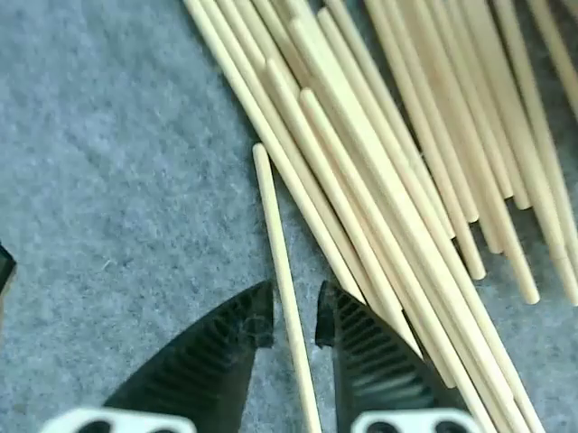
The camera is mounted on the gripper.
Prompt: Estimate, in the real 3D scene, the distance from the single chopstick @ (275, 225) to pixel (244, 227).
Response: 1.3 centimetres

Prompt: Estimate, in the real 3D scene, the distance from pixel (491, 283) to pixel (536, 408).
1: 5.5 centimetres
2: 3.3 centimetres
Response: 1: 5.5 centimetres

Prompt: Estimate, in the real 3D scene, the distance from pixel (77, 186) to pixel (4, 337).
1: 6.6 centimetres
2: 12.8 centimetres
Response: 1: 6.6 centimetres

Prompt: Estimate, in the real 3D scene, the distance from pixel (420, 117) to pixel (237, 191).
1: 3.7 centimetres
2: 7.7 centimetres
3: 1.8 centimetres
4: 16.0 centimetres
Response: 2: 7.7 centimetres

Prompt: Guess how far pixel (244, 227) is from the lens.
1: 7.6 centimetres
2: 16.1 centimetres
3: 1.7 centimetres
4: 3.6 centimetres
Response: 2: 16.1 centimetres

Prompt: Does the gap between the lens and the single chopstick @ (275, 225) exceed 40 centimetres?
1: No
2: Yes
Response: 1: No

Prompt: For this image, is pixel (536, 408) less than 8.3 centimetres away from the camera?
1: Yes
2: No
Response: 2: No

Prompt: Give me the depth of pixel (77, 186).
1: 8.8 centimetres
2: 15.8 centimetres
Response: 2: 15.8 centimetres

